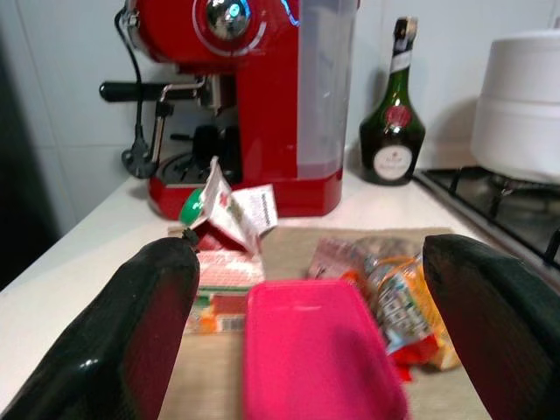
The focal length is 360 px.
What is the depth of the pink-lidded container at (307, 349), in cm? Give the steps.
Physical size ≈ 6.6 cm
Endpoints: (242, 349), (385, 349)
Size in pixels = 385 - 242 = 143 px
Distance = focal length · physical size / size in pixels = 360 · 6.6 / 143 = 16.6 cm
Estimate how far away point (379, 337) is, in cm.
17.0
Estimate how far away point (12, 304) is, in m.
0.29
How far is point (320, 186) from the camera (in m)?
0.44
